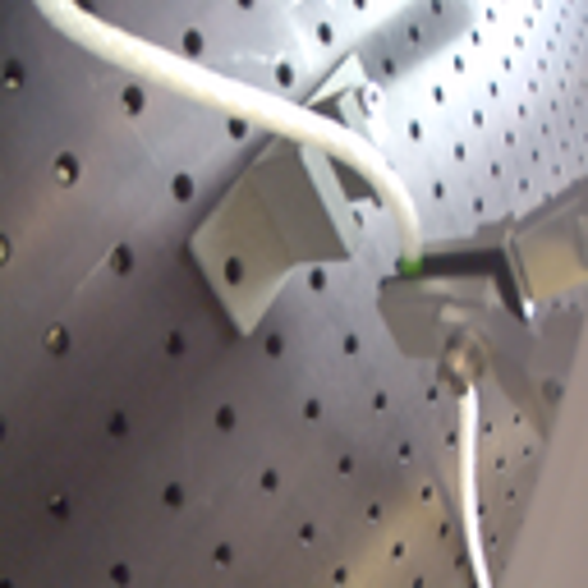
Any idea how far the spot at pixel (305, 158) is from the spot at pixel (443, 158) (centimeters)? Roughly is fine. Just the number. 11
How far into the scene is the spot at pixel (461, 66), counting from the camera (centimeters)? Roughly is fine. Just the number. 23
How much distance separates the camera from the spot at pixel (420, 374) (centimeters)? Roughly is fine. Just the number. 20
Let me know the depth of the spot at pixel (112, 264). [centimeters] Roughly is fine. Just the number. 14
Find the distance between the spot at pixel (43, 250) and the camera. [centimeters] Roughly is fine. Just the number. 11
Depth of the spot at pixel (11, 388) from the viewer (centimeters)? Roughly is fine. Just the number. 11
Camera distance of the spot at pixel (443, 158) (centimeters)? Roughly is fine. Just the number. 21
